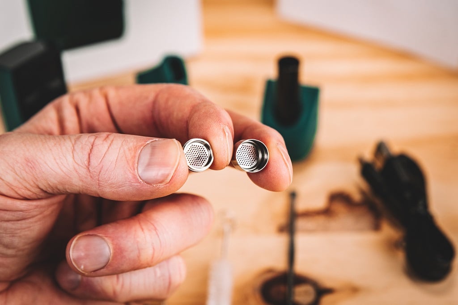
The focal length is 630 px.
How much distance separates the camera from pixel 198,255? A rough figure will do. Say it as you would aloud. Thirty-four centimetres
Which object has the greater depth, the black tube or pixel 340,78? Pixel 340,78
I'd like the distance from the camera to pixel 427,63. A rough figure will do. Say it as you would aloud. Forty-eight centimetres
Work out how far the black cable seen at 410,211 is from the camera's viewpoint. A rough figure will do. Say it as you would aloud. Thirty-four centimetres
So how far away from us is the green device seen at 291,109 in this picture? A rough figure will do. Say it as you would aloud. Thirty-seven centimetres
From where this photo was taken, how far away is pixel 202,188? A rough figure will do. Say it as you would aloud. Thirty-seven centimetres
